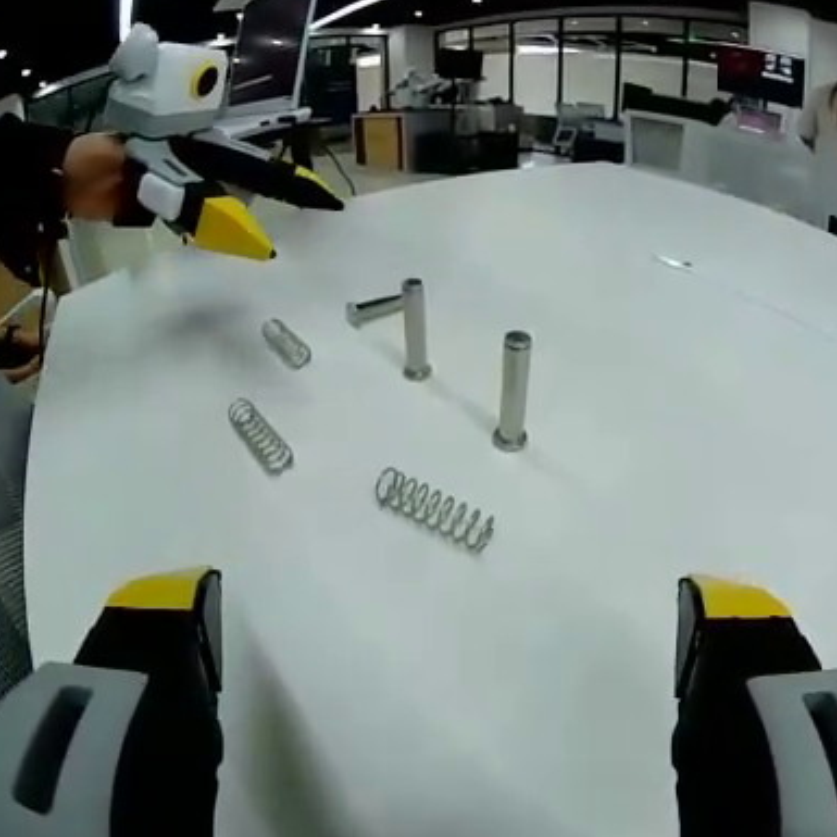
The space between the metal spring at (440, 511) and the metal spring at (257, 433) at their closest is 45 mm.
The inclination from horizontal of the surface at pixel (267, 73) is 78°.
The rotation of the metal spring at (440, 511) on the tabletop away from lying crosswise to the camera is 35°.
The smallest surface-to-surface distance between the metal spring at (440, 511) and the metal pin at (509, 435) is 41 mm.
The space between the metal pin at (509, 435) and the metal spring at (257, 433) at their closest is 98 mm.
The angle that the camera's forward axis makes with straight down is 50°.
